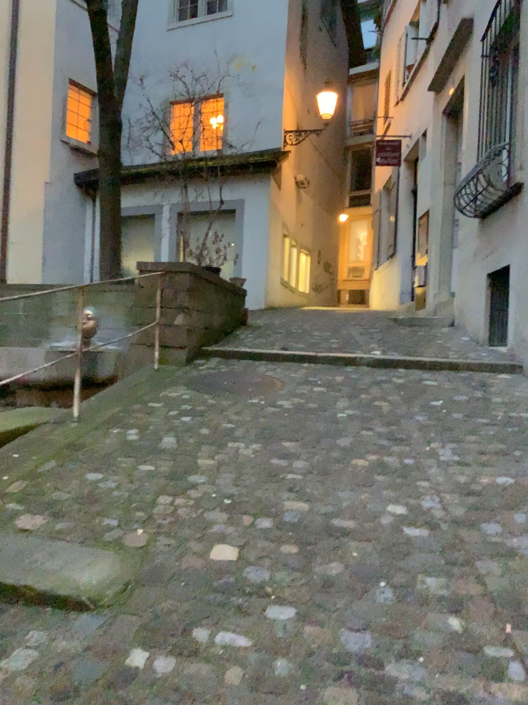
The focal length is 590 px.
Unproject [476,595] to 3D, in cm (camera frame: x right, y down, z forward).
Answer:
(72, 85, 199)

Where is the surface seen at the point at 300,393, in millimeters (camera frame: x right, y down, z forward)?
(262, 348, 4172)

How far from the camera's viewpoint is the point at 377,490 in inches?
107

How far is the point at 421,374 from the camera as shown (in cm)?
471

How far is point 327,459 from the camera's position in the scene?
120 inches

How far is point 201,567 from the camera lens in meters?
2.07

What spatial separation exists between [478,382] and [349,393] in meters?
1.06

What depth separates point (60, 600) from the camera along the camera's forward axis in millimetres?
1893

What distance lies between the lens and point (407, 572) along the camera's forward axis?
6.89ft

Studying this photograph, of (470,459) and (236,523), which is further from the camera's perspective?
(470,459)

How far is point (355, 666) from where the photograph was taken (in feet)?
5.42

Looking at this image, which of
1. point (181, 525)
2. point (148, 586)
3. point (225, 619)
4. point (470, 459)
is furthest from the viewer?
point (470, 459)

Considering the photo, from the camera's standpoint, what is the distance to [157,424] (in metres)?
3.44

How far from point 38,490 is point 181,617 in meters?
1.04

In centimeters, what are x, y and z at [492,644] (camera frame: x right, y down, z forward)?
(68, 89, 175)

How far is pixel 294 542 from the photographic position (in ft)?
7.38

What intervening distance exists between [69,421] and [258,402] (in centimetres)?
122

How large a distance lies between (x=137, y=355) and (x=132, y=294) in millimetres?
511

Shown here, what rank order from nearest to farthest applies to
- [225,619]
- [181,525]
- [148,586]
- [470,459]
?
1. [225,619]
2. [148,586]
3. [181,525]
4. [470,459]

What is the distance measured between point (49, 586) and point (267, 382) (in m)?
2.63

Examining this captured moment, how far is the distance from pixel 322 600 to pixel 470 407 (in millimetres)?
2393

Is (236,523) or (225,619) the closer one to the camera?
(225,619)
